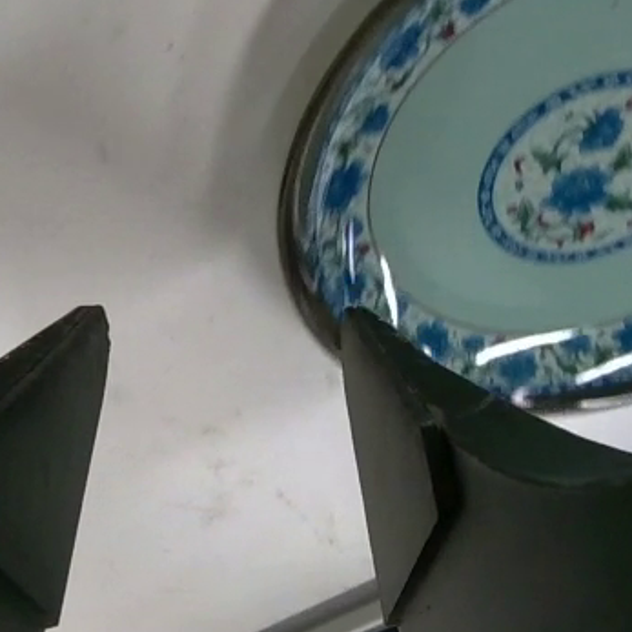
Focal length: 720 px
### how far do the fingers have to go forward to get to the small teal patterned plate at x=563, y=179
0.033 meters or so.

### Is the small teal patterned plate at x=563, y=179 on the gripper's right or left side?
Right, I think.

